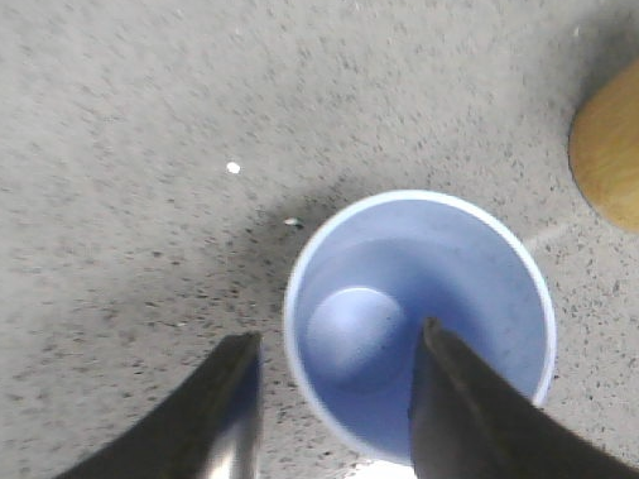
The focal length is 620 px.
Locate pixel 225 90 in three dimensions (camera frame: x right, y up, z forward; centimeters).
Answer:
(-4.4, 7.0, 29.3)

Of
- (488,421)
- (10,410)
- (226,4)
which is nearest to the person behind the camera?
(488,421)

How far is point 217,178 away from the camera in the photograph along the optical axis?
0.28m

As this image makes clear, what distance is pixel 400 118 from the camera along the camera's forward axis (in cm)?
29.9

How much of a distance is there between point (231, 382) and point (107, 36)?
244mm

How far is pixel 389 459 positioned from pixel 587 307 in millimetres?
165

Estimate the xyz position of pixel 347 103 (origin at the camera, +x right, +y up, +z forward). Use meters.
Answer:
(0.014, 0.066, 0.298)

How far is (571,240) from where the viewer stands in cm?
29.4

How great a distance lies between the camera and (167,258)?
274 mm

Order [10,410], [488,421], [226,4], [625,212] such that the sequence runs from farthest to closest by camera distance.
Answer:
[226,4], [625,212], [10,410], [488,421]

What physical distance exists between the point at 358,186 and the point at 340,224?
0.12m

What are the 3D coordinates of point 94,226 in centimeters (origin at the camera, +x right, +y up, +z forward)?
(-9.8, 0.6, 27.4)

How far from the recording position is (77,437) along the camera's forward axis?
0.26 m

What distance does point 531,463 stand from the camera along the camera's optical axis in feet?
0.24

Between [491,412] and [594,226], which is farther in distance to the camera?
[594,226]

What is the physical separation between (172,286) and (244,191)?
0.05 m

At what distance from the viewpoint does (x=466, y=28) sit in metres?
0.31

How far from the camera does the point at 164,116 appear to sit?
0.943 feet

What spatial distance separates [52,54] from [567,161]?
249 mm

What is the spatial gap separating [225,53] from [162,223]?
0.09 metres

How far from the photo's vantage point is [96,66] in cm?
28.8

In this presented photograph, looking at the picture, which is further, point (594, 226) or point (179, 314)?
point (594, 226)

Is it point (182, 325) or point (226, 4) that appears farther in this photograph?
point (226, 4)
